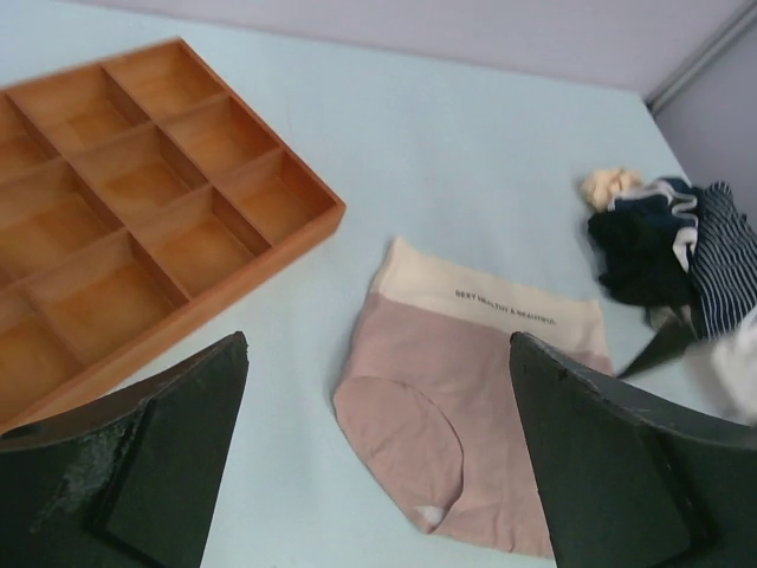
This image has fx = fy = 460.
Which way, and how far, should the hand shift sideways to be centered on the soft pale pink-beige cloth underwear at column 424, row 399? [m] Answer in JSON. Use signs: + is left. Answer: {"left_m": -0.042}
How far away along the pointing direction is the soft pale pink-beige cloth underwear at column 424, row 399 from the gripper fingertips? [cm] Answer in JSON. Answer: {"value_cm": 11.7}
